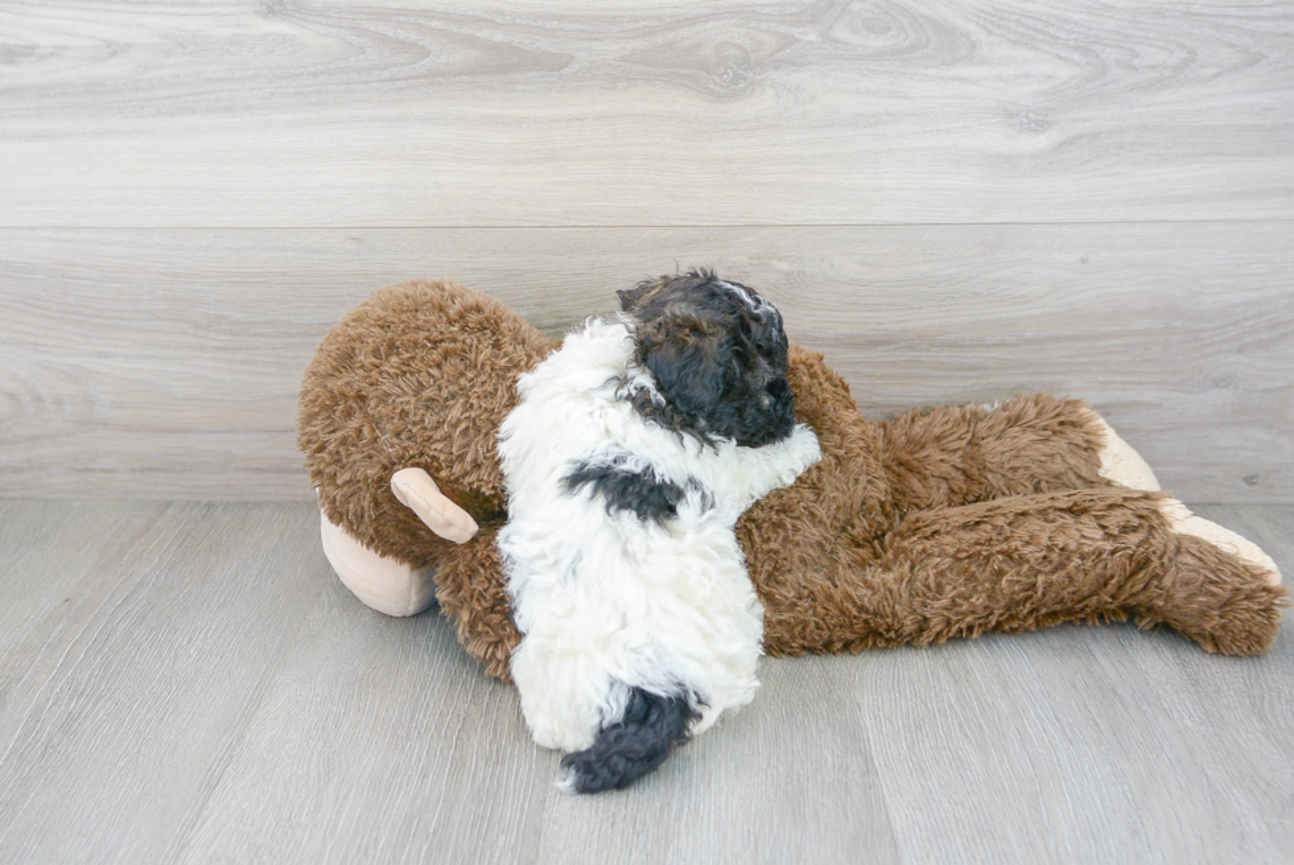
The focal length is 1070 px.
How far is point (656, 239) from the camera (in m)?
0.741
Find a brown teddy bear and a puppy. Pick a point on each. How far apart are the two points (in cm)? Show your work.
Brown teddy bear: pixel (807, 539), depth ~ 65.6 cm
Puppy: pixel (645, 522), depth ~ 58.0 cm
Offset in the image plane ~ 10.1 cm
Depth offset = 65.6 - 58.0 = 7.6 cm
Straight-line distance = sqrt(offset in the image plane**2 + depth offset**2) = sqrt(10.1**2 + 7.6**2) = 12.6 cm
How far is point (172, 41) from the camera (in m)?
0.715
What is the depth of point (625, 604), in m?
0.571
